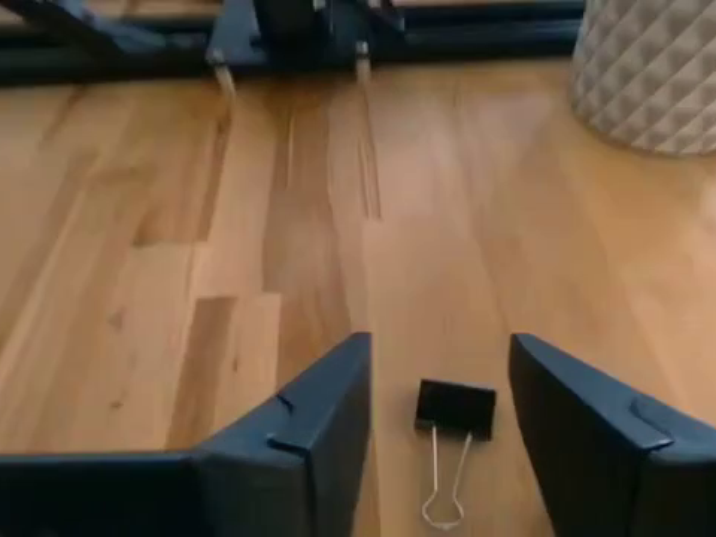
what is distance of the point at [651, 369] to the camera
Close to 21.0cm.

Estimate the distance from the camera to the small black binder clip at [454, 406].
Estimated at 19.8cm.

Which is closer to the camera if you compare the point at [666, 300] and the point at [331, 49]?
That's the point at [666, 300].

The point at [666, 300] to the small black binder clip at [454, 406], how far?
It's about 12.7cm.

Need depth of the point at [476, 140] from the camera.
Roughly 32.1cm.

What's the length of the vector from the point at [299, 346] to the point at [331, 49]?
Somewhere around 24.6cm.

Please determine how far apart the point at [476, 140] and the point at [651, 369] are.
~18.1cm

